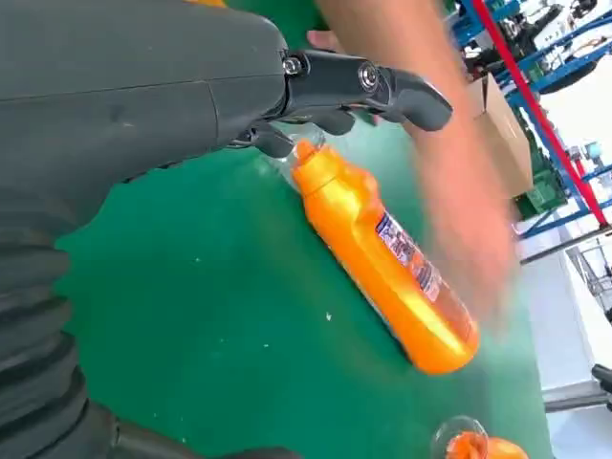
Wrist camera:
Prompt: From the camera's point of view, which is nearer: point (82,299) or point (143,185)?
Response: Point (82,299)

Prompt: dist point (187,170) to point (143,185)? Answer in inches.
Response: 1.8in

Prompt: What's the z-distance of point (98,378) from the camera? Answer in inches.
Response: 9.0in

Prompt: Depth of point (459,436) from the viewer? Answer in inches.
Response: 17.2in

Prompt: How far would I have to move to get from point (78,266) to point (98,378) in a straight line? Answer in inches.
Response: 2.5in

